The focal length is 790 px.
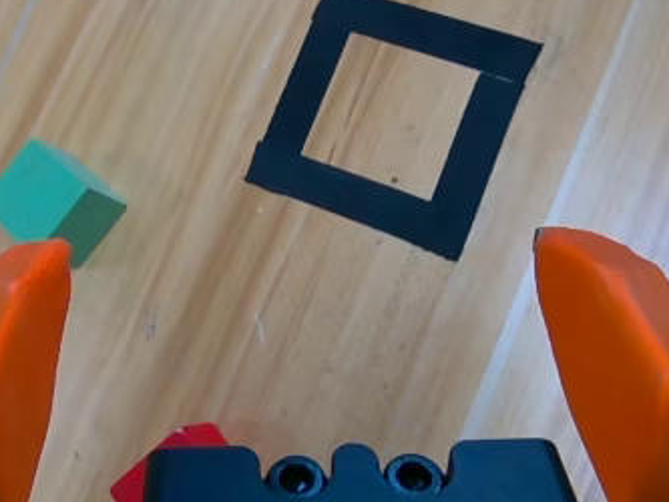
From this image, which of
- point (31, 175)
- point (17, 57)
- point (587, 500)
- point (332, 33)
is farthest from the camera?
point (17, 57)

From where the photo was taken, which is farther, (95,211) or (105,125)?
(105,125)

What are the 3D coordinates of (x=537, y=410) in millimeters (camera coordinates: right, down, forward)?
(79, 63, 325)

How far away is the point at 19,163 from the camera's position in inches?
13.55

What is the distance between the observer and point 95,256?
0.374m

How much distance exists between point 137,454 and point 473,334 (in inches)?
6.22

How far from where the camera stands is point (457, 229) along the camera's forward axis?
1.121 ft

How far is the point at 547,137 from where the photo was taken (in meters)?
0.340

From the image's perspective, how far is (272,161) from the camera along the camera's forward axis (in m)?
0.363

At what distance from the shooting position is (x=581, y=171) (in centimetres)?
33.5

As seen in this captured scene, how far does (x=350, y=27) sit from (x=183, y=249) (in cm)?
12.9

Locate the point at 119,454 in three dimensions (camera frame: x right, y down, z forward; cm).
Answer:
(-9.8, 9.3, 35.6)

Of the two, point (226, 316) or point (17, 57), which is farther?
point (17, 57)

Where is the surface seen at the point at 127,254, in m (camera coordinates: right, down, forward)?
(-0.099, 0.001, 0.370)

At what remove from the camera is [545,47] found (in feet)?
1.135

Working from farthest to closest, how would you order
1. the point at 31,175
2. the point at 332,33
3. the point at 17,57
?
1. the point at 17,57
2. the point at 332,33
3. the point at 31,175

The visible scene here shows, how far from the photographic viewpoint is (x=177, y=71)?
14.96 inches

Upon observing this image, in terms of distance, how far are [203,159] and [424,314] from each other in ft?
0.411

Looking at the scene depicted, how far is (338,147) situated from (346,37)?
53 mm

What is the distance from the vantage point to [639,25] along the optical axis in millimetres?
340

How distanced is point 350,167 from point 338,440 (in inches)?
4.67

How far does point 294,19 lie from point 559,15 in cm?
11.8

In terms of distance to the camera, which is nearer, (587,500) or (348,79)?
(587,500)
